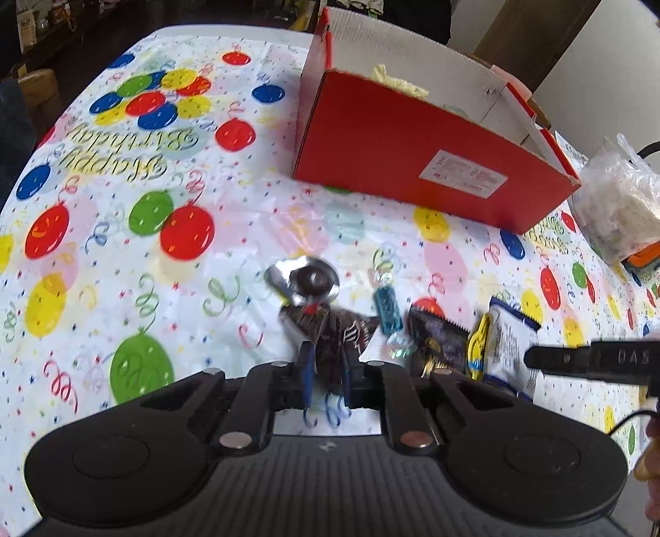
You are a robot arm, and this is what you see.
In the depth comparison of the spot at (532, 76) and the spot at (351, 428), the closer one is the spot at (351, 428).
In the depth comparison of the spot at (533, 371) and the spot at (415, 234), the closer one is the spot at (533, 371).
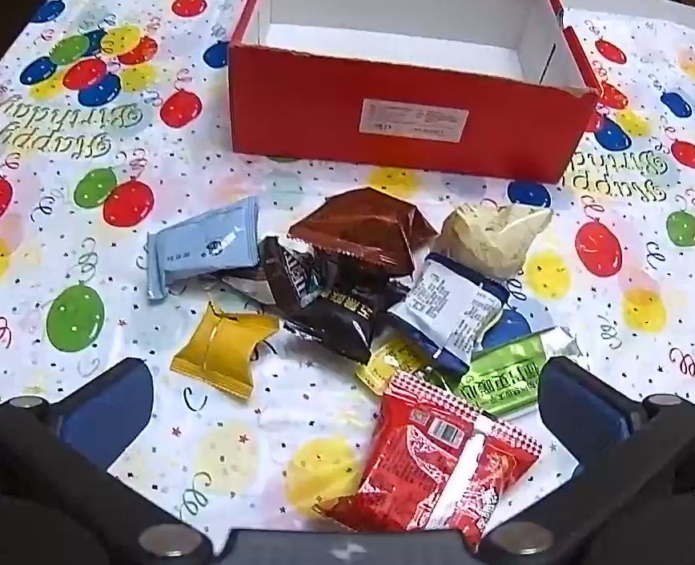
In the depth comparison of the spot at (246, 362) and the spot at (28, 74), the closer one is the spot at (246, 362).
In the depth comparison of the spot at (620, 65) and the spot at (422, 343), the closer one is the spot at (422, 343).
